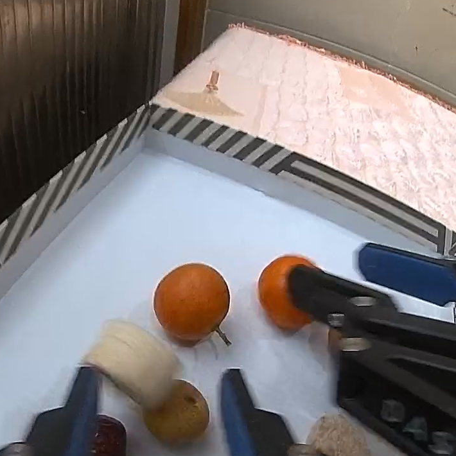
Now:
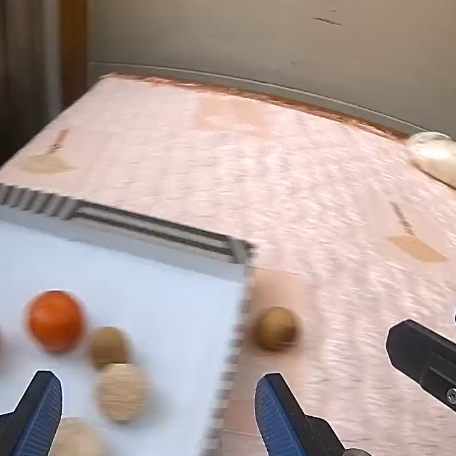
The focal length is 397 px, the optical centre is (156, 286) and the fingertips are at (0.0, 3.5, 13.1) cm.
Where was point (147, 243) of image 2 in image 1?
[357, 215]
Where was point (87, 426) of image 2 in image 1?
[348, 426]
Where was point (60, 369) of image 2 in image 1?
[291, 355]
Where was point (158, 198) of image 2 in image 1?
[338, 165]
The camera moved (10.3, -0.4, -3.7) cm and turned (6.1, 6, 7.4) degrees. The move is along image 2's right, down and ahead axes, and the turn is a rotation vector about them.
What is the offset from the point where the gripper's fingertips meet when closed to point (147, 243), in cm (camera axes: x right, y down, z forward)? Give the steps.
Same point in image 1: (357, 215)
Lens distortion: too large to triangulate
Depth by eye ≈ 27.3 cm
Right of the camera = (x − centre x) × depth / focal length = (147 − 156) × 27.3 / 397 = -0.6 cm
Down from the camera = (y − centre y) × depth / focal length = (243 − 286) × 27.3 / 397 = -3.0 cm
Offset = (right, down, depth) − fingertips = (-0.6, -3.0, 27.3) − (0.0, 3.5, 13.1) = (-0.6, -6.5, 14.2) cm
Would closing now pinch that exact spot? no
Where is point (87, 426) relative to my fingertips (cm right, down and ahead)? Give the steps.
Same point in image 1: (348, 426)
Lens distortion: too large to triangulate
Depth by eye ≈ 17.4 cm
Right of the camera ≈ -3.2 cm
Down from the camera ≈ 6.5 cm
Offset = (right, down, depth) − fingertips = (-3.2, 6.5, 17.4) − (0.0, 3.5, 13.1) = (-3.2, 3.0, 4.3) cm
Would closing now pinch that exact spot? no
